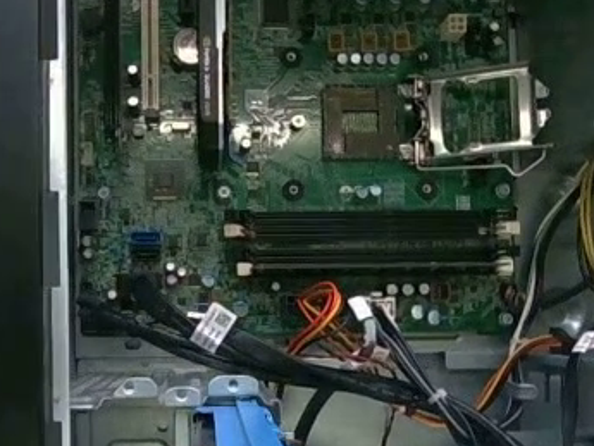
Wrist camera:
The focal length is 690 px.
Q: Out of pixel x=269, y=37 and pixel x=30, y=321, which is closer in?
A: pixel x=30, y=321
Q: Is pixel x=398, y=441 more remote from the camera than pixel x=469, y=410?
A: yes
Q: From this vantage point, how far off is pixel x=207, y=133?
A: approx. 318mm
